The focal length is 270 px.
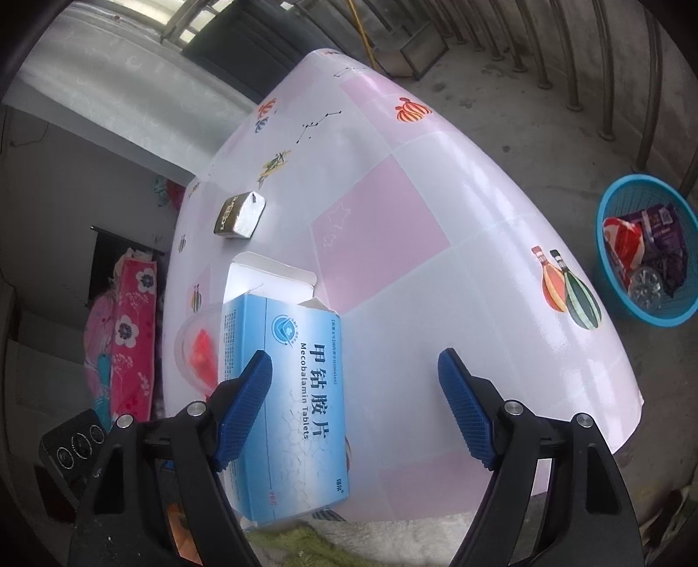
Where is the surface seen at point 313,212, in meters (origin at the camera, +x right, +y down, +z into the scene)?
(-0.037, -0.066, 0.232)

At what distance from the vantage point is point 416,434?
12.8 cm

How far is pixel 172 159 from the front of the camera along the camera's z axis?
687 millimetres

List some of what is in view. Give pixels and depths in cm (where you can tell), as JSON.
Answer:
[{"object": "blue tablet box", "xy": [288, 392], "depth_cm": 13.2}, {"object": "floor basket", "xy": [610, 278]}]

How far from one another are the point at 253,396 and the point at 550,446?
0.106m

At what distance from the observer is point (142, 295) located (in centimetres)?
172.1

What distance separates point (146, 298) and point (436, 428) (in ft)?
7.934

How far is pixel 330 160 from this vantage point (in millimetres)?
240

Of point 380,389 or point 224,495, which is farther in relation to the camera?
point 380,389

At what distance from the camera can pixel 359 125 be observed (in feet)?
0.754

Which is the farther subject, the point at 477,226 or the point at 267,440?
the point at 477,226

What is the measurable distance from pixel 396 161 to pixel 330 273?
10.0 centimetres

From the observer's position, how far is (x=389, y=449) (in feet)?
0.438

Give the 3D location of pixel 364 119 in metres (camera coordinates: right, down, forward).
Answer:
(0.009, -0.165, 0.228)

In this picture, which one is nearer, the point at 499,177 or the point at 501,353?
the point at 501,353

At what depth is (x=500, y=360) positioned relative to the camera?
114mm

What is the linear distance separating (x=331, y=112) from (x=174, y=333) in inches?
16.89

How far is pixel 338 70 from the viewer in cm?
31.1
